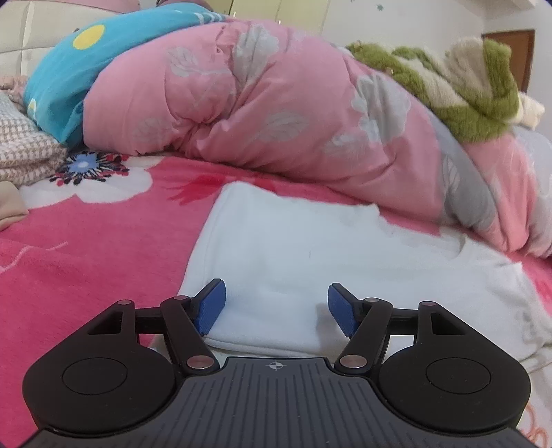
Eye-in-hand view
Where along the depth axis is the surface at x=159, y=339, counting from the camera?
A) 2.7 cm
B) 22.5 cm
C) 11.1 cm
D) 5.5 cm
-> C
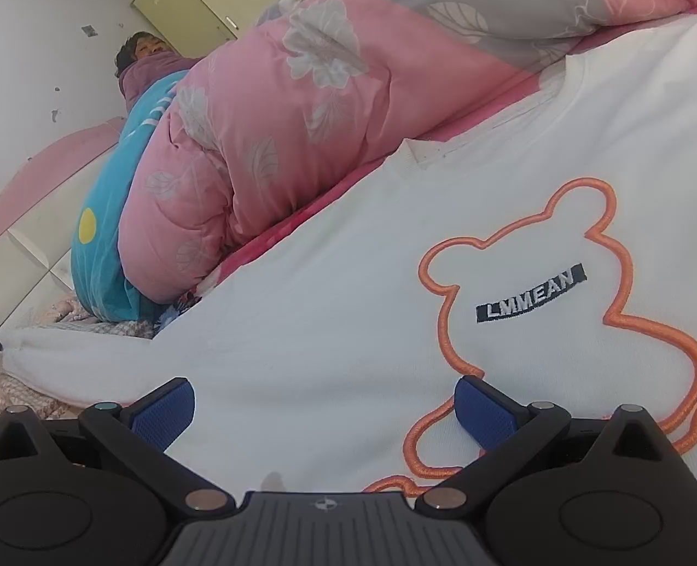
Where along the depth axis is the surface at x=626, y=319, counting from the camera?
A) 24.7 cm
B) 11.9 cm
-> B
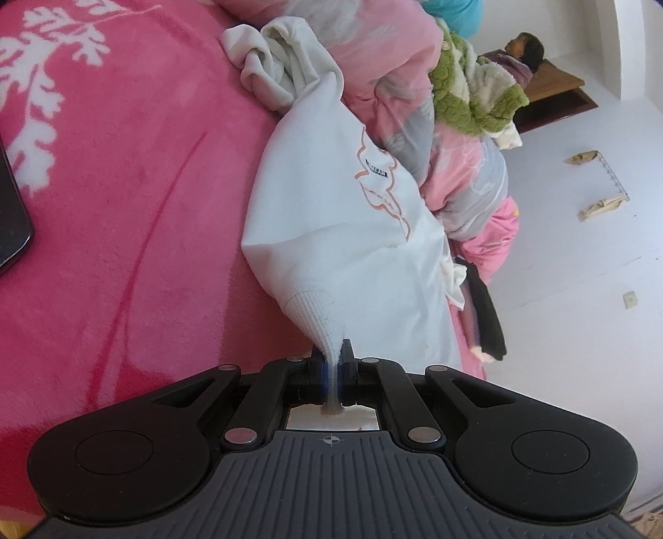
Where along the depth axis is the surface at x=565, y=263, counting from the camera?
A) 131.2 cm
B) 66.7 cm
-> A
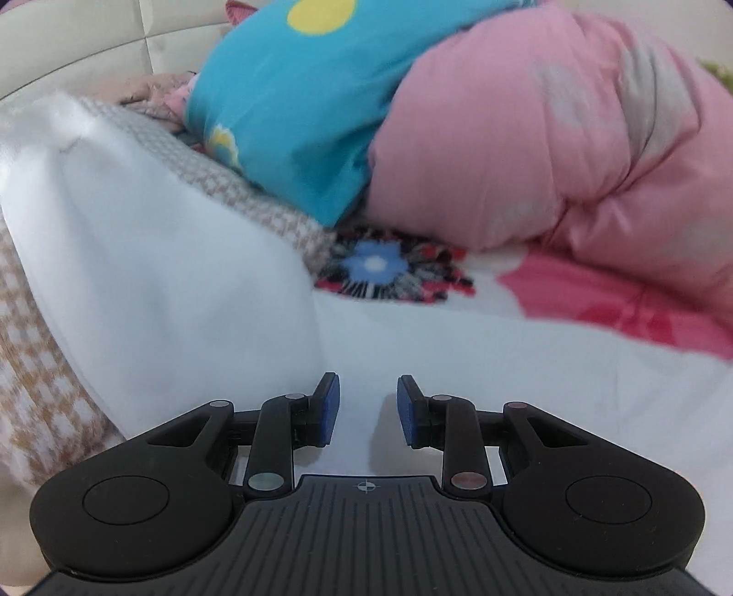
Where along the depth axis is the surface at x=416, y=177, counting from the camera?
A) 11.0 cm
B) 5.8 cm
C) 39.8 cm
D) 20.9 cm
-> D
